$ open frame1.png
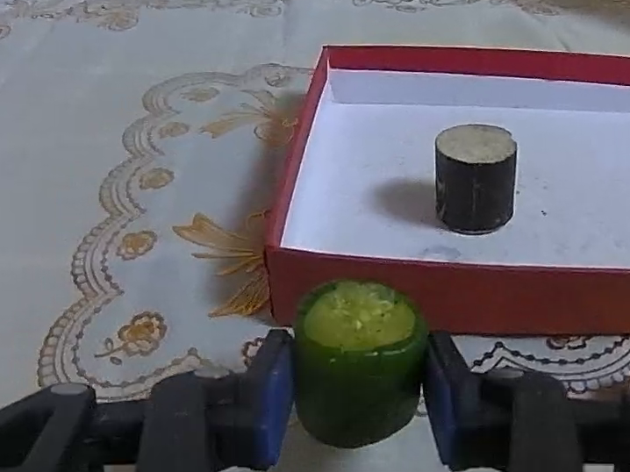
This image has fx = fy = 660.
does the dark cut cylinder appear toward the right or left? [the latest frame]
right
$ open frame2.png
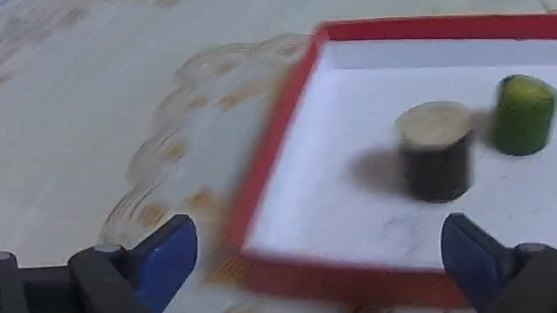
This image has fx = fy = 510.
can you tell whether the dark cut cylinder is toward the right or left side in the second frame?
right
